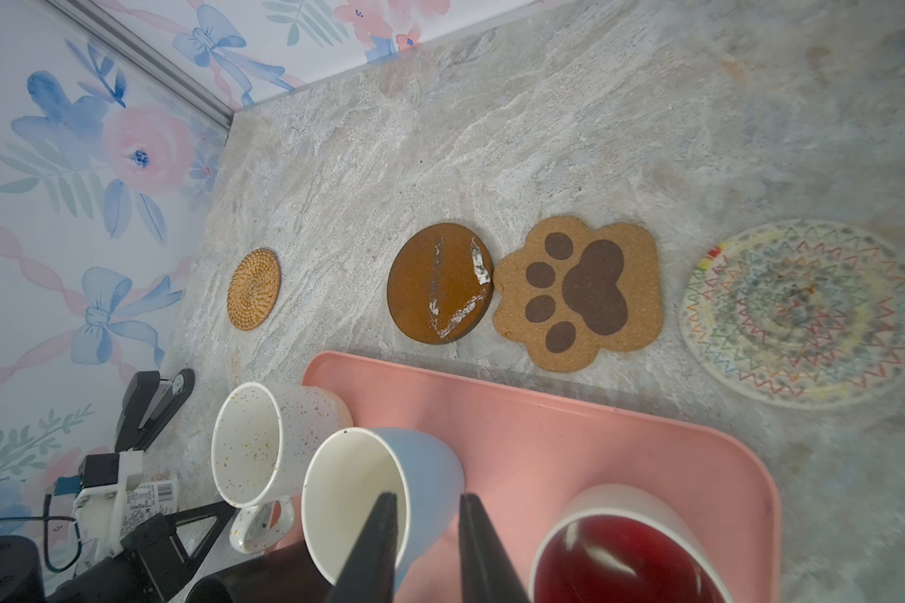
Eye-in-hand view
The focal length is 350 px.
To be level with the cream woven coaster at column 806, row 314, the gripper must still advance 12.3 cm.
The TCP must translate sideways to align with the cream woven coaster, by 21.9 cm right.
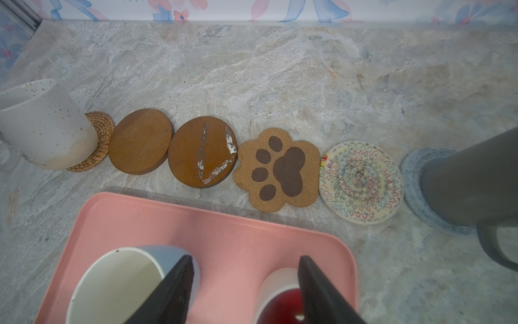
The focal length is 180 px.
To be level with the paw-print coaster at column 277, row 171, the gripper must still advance 17.2 cm.
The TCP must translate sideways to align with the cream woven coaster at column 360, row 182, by 15.1 cm right.
